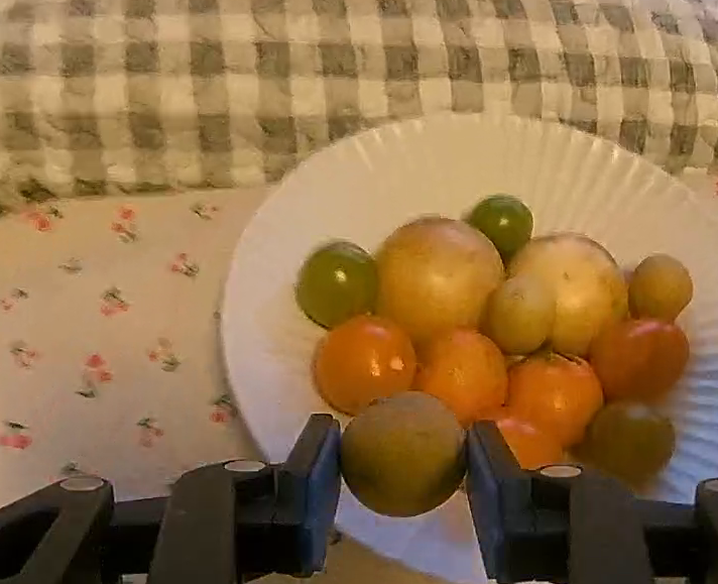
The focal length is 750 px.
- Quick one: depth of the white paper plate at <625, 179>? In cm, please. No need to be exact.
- 32 centimetres.
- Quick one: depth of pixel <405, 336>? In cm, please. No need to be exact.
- 25 centimetres.
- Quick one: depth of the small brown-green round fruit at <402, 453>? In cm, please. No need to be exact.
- 14 centimetres.
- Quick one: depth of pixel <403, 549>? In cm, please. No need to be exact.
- 21 centimetres.
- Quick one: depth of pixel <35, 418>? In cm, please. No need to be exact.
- 27 centimetres.
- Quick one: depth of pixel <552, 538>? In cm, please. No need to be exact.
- 10 centimetres.
